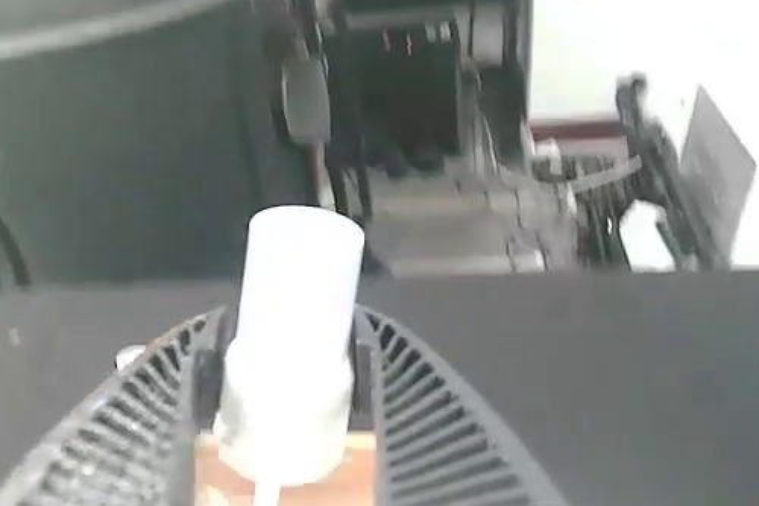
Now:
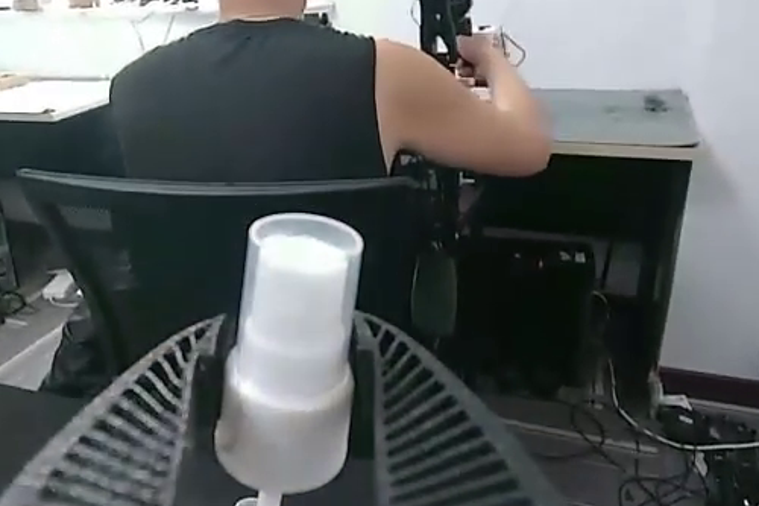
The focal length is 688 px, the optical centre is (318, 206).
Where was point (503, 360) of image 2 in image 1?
[389, 146]
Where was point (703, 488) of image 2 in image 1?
[575, 223]
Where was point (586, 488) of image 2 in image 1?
[477, 242]
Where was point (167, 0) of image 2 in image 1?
out of view
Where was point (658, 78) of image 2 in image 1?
out of view
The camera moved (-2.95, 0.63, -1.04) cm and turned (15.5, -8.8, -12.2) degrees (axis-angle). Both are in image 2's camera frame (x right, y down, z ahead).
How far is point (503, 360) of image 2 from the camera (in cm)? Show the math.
Same point in image 1: (389, 146)
Lens distortion: small
With the camera's turn undone = (389, 146) rotated by (-15.5, 8.8, 12.2) degrees = (492, 363)
Parallax in x = 492 − 503 = -11 px
Pixels from centre = 492 − 318 = 174 px
Depth = (focal length × move right − pixels from centre × move ahead) / parallax = (688 × (-2.95) − 174 × (-1.04)) / (-11) = (-2029.6 − (-180.96)) / (-11) = -1848.64 / (-11) = 168.1 cm
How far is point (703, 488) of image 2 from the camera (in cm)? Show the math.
Same point in image 1: (575, 223)
Lens distortion: small
With the camera's turn undone = (575, 223) rotated by (-15.5, 8.8, 12.2) degrees = (691, 498)
Parallax in x = 691 − 703 = -12 px
Pixels from centre = 691 − 318 = 373 px
Depth = (focal length × move right − pixels from centre × move ahead) / parallax = (688 × (-2.95) − 373 × (-1.04)) / (-12) = (-2029.6 − (-387.92)) / (-12) = -1641.68 / (-12) = 136.8 cm
